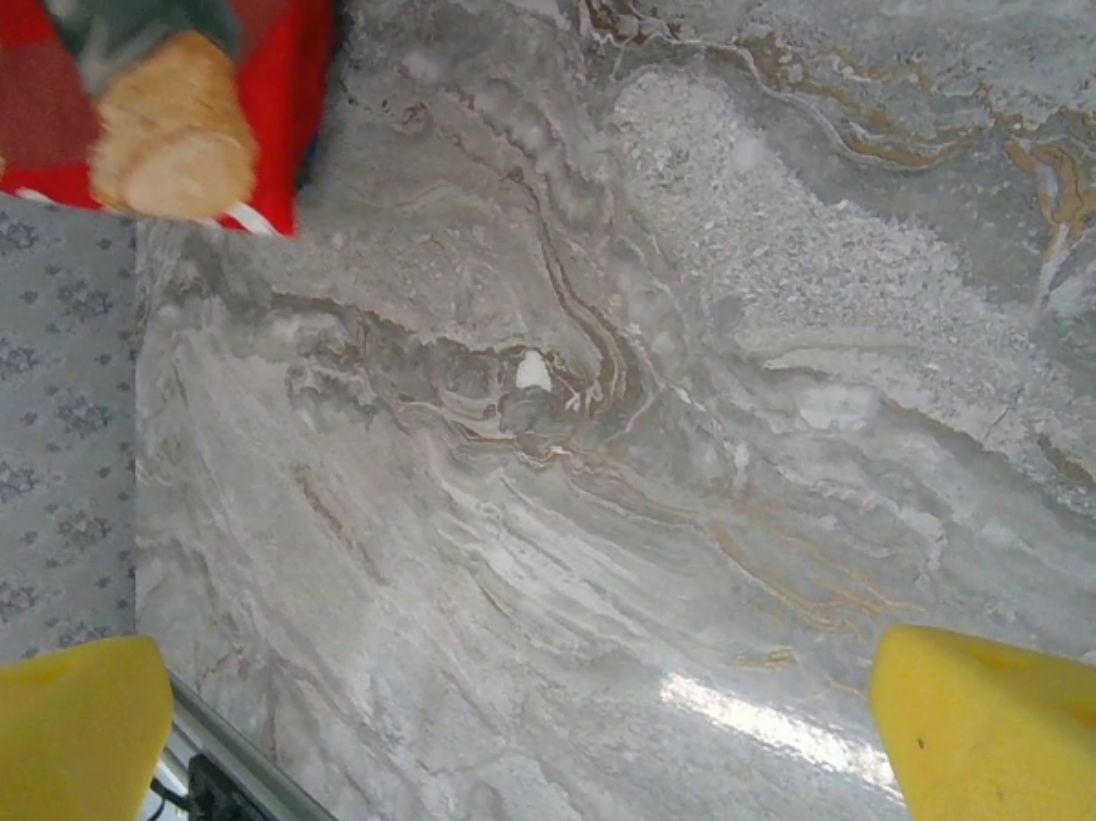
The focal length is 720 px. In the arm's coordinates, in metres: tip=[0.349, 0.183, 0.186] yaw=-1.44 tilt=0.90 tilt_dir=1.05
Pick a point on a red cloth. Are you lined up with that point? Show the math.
Red cloth: at (41, 119)
Where the gripper would land if it went straight down: (918, 526)
Gap right in the image ≈ -0.213 m
Gap up in the image ≈ 0.142 m
Image right, in the arm's axes = (cos(yaw), sin(yaw)) = (cos(-1.44), sin(-1.44)) = (0.130, -0.991)
Image up, in the arm's axes = (-sin(yaw), cos(yaw)) = (0.991, 0.130)
Move = gap right × image right + gap up × image up = -0.213 × (0.130, -0.991) + 0.142 × (0.991, 0.130) = (0.113, 0.230) m
New position = tip + move = (0.349, 0.183) + (0.113, 0.230) = (0.462, 0.413) m
Length of the move = √(0.113² + 0.230²) = 0.256 m
Lined up (within 0.02 m)? 0.256 ≥ 0.02, so no
